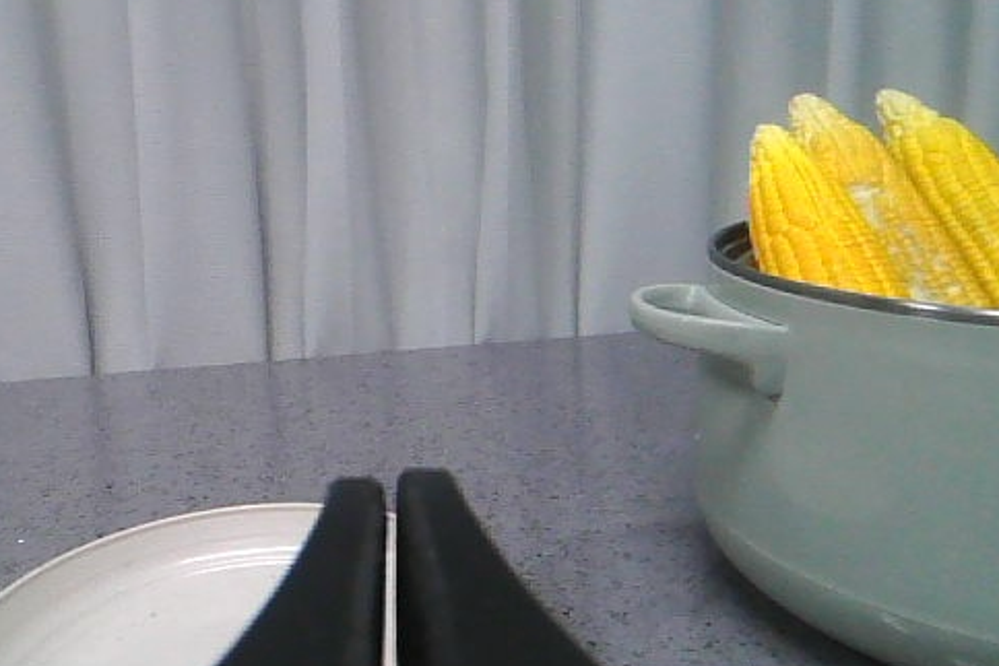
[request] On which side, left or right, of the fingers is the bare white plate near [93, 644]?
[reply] Left.
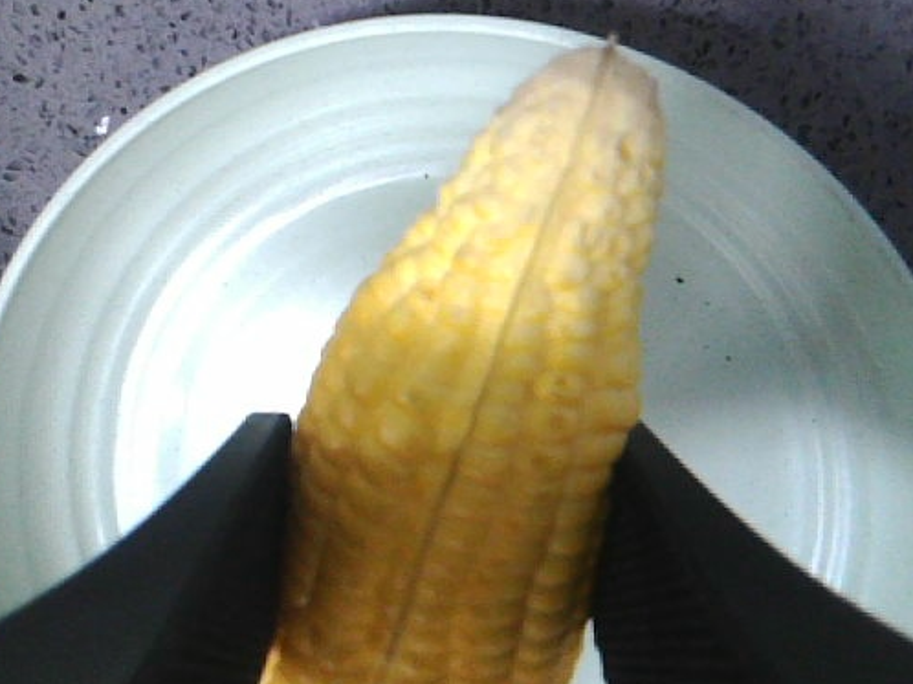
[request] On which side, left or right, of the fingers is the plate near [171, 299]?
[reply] Left.
